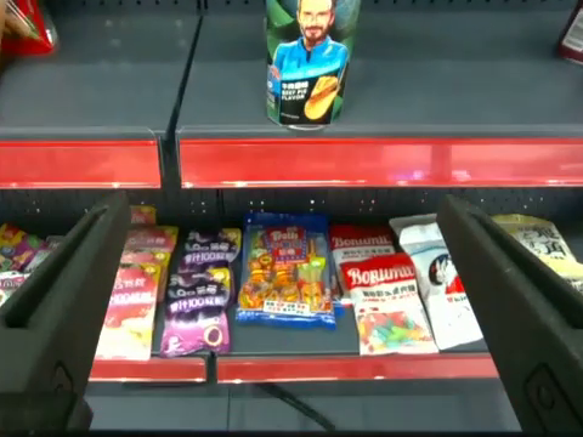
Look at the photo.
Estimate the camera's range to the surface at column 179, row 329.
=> 644 mm.
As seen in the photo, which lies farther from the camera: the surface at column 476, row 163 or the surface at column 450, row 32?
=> The surface at column 450, row 32.
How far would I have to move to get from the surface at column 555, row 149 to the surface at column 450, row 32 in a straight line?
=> 238 mm.
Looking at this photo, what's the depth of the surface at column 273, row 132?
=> 335 mm.
